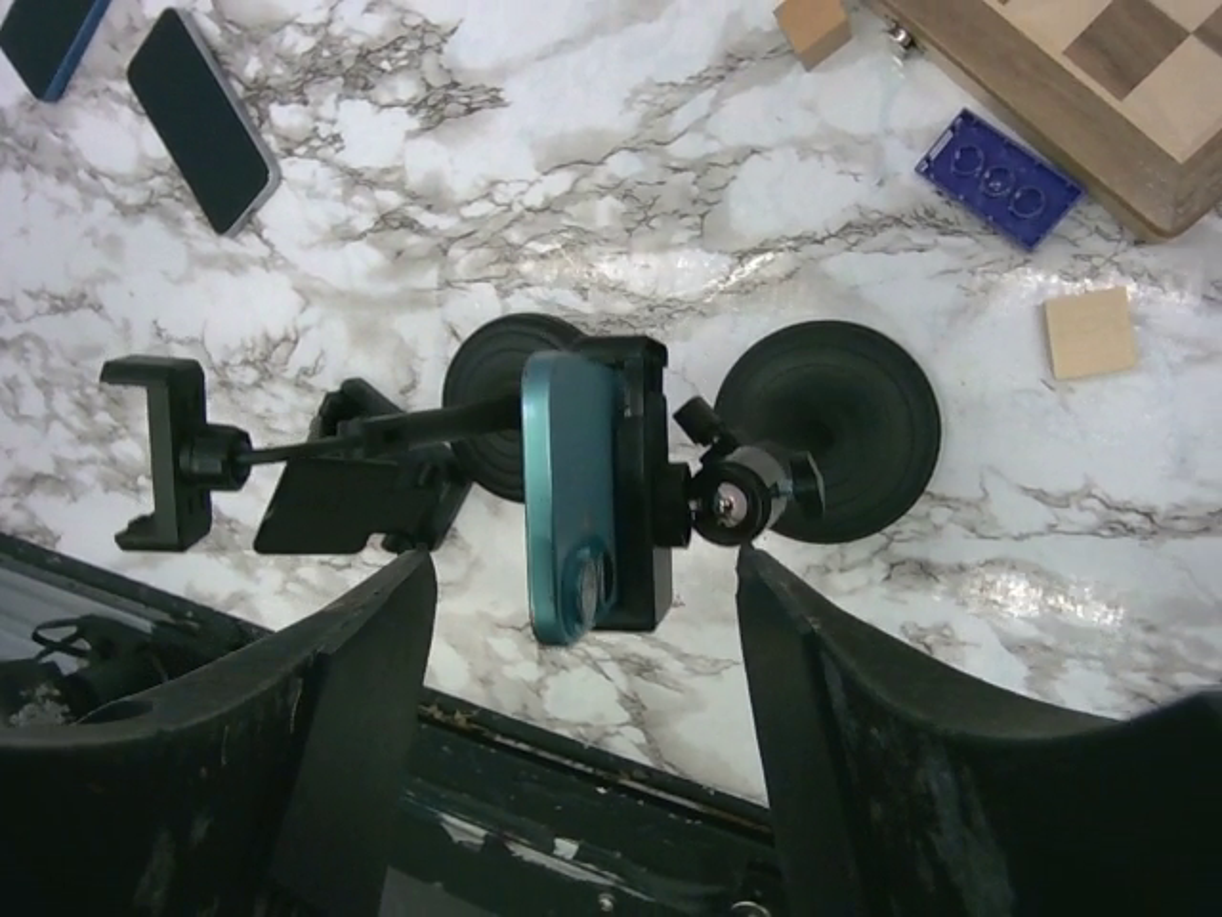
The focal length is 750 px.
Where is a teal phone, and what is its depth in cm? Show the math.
Position in the image: (569, 392)
Edges: (571, 354), (571, 642)
Size in the image = 642 - 354 = 288 px
Physical size ≈ 7.0 cm
Distance from the camera = focal length × physical size / size in the image = 750 × 7.0 / 288 = 18.2 cm
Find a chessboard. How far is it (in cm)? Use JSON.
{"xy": [1110, 85], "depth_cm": 29.4}
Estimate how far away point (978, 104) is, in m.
0.333
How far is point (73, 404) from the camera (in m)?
0.625
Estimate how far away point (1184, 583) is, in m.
0.330
